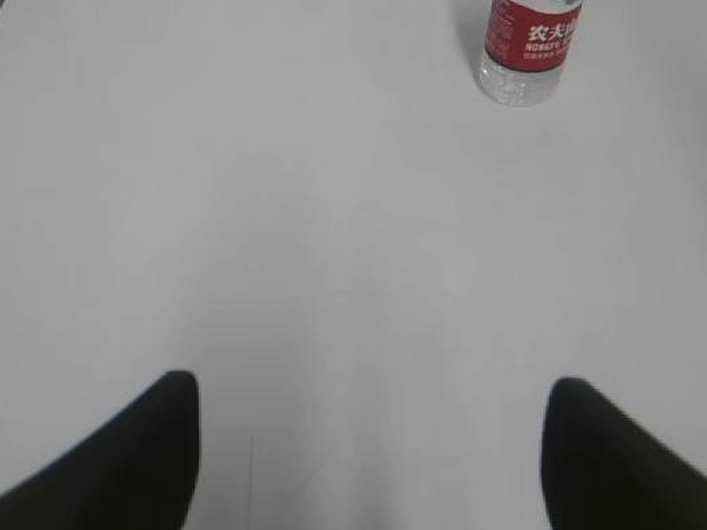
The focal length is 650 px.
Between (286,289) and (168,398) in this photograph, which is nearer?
(168,398)

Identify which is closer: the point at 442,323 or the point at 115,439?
the point at 115,439

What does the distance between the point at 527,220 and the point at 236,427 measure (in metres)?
0.217

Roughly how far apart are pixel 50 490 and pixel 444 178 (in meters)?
0.383

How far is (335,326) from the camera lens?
373mm

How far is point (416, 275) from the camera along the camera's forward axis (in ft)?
1.287

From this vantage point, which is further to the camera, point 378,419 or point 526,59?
point 526,59

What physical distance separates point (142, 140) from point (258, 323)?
0.180 metres

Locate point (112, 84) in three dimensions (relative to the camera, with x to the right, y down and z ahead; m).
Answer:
(-0.185, -0.139, 0.504)

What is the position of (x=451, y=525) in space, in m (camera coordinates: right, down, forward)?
(0.045, 0.119, 0.308)

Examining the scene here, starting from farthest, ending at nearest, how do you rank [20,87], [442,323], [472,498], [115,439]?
1. [20,87]
2. [442,323]
3. [472,498]
4. [115,439]

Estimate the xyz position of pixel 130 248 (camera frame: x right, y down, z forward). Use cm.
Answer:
(-13.7, -1.0, 40.8)

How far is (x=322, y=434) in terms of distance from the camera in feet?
1.099

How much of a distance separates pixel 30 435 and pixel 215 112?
0.828 feet

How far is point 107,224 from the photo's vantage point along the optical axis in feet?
1.378

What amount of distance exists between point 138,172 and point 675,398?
35.5cm

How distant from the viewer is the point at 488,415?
0.339 meters

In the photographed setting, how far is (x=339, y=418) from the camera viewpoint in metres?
0.340

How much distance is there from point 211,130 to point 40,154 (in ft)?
0.383

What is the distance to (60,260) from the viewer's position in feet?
1.322

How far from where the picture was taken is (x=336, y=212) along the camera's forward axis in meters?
0.423

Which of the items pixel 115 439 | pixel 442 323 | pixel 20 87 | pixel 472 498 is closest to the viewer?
pixel 115 439

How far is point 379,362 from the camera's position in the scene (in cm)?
35.9
